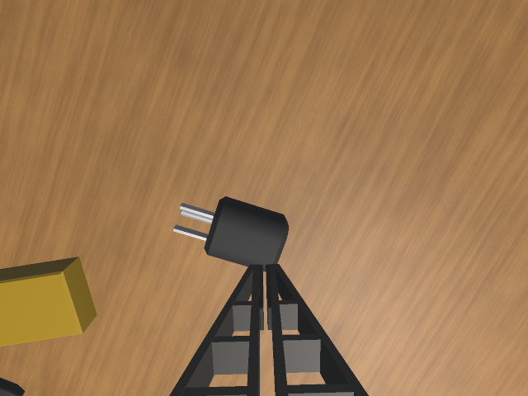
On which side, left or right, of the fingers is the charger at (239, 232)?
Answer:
Left.
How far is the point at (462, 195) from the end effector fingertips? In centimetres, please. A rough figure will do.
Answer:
I'd put it at 14 cm.
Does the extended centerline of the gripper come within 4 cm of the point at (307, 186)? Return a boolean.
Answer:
True
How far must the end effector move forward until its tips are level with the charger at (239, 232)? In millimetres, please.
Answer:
Roughly 53 mm.
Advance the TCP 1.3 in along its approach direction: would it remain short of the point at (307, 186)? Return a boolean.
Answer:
True
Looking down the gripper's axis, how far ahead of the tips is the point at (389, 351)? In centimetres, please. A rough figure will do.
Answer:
I'd say 8 cm.
